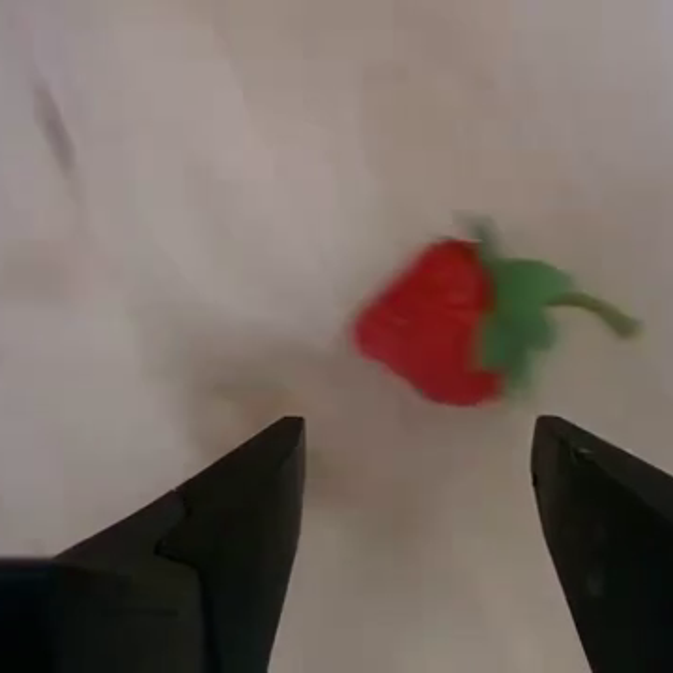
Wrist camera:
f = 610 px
**Question:** How far to the left or right of where the gripper is pointing is the strawberry?
**Answer:** 7 millimeters to the right.

**Question:** is the thin stem at 621,324 left of the jaws
Return a boolean.
**Answer:** False

**Question:** Please estimate how far the strawberry lies ahead of the gripper tips along its pointing axis.
**Answer:** 13 millimeters.

**Question:** The strawberry: does the gripper go up or down in its camera picture to point straight at it?
**Answer:** Up.

